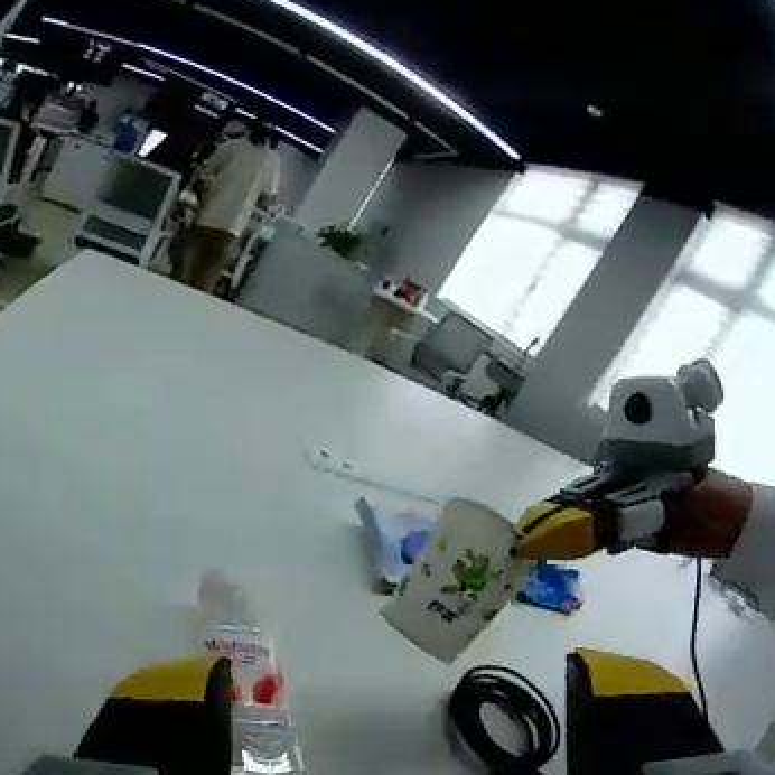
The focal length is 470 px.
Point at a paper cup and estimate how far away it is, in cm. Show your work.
Position in the image: (462, 581)
Endpoints: (421, 646), (501, 516)
Size in the image = sqrt((501 - 421)^2 + (646 - 516)^2) = 153 px
True size: about 8.8 cm
Distance = focal length * true size / size in the image = 470 * 8.8 / 153 = 27.0 cm
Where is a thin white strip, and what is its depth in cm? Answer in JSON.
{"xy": [393, 63], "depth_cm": 306.4}
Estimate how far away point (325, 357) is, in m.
1.03
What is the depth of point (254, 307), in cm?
158.0
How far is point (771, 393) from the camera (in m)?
2.00
